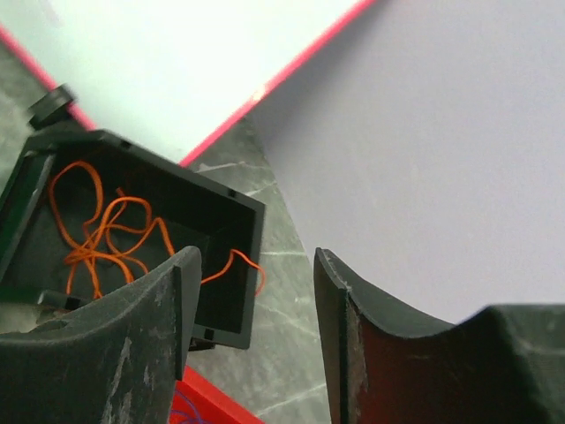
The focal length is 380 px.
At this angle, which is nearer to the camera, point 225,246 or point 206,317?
point 206,317

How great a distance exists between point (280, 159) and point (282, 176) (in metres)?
0.020

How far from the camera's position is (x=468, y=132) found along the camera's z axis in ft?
1.045

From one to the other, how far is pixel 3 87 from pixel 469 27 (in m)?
0.370

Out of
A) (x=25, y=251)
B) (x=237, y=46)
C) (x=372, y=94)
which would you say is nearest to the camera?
(x=25, y=251)

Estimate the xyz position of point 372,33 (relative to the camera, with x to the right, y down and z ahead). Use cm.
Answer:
(8.3, -16.4, 35.1)

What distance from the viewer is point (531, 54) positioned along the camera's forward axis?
27.9cm

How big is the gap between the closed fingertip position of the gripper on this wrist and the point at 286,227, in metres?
0.299

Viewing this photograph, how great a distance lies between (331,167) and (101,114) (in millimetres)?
229

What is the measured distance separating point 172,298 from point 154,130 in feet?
0.731

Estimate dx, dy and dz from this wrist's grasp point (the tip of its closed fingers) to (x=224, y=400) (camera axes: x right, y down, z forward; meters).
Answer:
(-0.028, 0.106, 0.101)

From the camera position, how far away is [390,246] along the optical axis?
387 mm

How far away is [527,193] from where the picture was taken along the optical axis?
0.300 metres

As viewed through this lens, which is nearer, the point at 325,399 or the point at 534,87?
the point at 534,87

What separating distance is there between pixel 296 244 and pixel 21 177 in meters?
0.282

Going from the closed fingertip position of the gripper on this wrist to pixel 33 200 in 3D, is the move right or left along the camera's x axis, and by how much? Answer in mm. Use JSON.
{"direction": "left", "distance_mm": 154}

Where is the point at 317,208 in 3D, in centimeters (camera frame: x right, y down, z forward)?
(3.9, -0.4, 43.4)

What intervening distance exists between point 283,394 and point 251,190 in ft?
0.701

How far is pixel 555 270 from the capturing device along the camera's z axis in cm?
29.9

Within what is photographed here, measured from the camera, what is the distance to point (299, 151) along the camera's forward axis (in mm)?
433

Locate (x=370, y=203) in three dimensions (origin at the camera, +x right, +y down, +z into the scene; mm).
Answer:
(89, -9, 392)

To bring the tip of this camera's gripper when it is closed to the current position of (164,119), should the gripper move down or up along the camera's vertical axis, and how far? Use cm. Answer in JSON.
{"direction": "up", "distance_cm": 9.1}

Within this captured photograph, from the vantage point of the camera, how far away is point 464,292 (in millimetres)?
348

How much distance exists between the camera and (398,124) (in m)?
0.355

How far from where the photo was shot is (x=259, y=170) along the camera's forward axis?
44.8cm

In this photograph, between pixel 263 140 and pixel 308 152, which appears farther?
pixel 263 140

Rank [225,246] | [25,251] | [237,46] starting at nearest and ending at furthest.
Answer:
1. [25,251]
2. [237,46]
3. [225,246]
